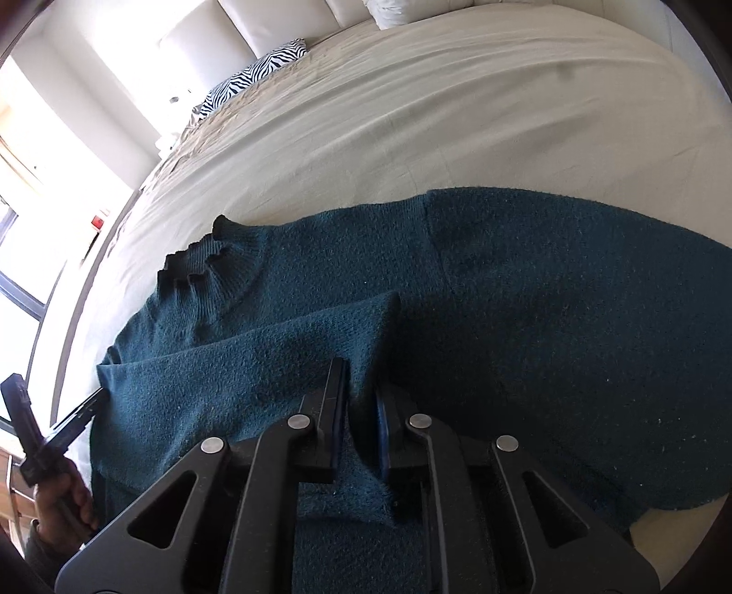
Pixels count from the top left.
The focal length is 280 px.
Give me the range from the camera to pixel (x=335, y=364). [cm] No need to be exact. 11cm
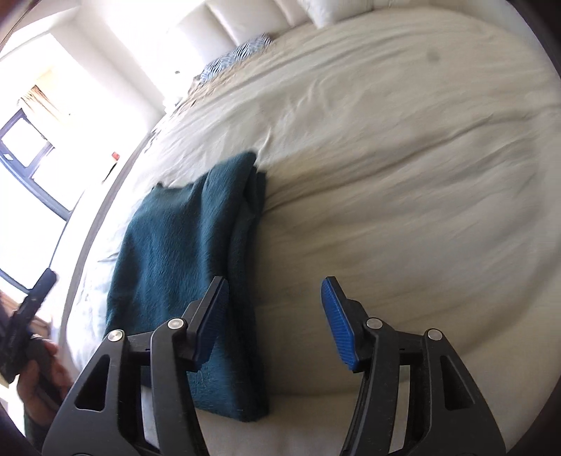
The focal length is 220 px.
Give me the range from the camera to pixel (x=170, y=349). [cm] No need to be exact. 6cm
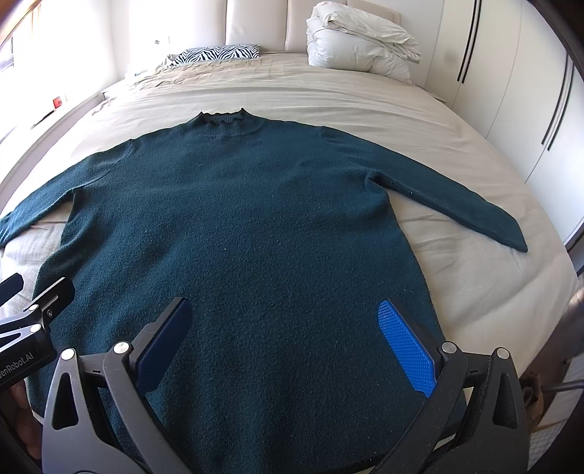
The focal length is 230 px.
Give me the range from the camera to pixel (x=206, y=296). [cm] No need to be exact. 20cm
